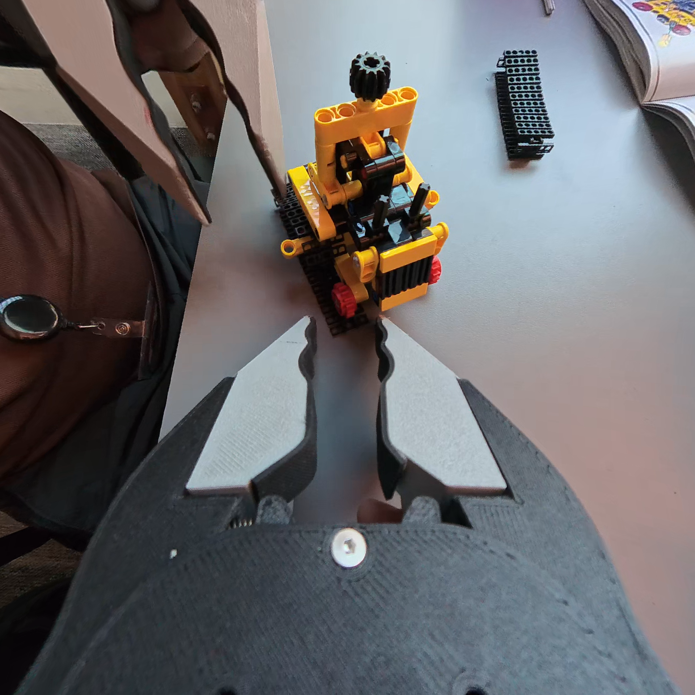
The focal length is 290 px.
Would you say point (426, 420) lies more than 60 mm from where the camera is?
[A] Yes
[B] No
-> A
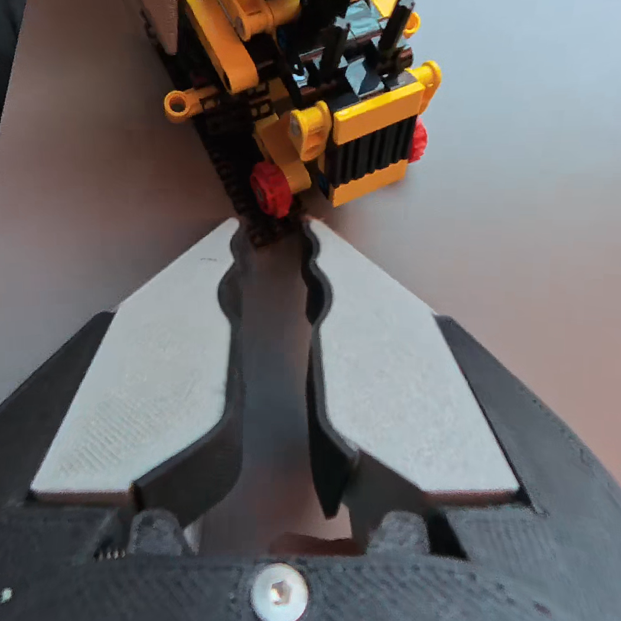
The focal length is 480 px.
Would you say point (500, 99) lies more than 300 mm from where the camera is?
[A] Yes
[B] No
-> B
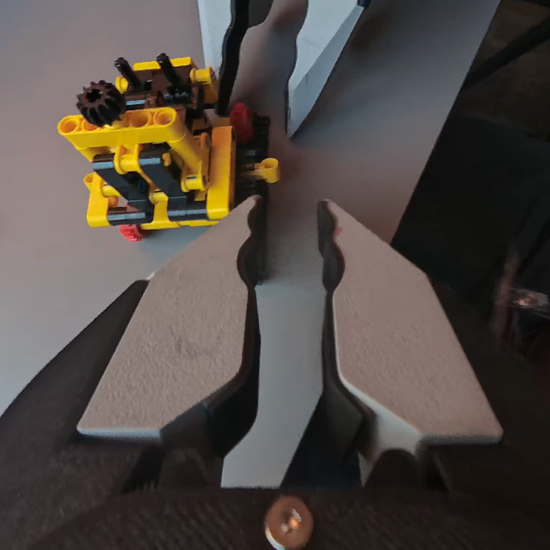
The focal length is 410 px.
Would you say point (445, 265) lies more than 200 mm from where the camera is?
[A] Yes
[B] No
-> A
